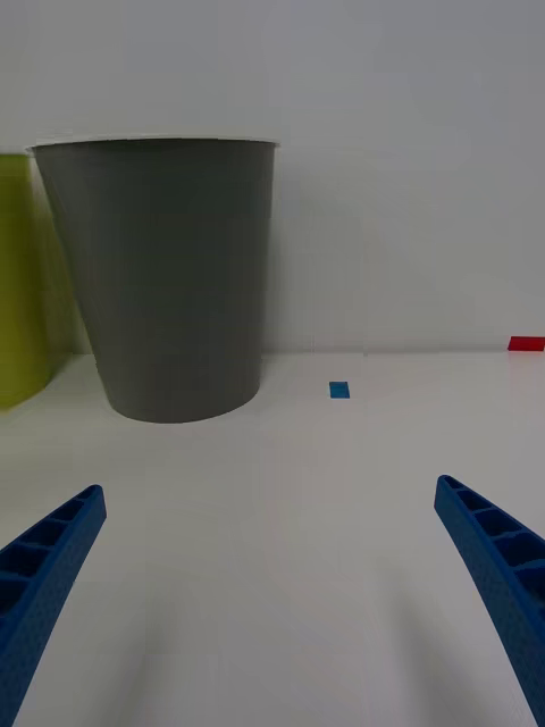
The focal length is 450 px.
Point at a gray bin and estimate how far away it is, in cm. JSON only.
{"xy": [167, 268], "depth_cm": 33.8}
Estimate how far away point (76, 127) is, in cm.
46.6
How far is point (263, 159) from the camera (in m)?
0.35
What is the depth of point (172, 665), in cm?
19.8
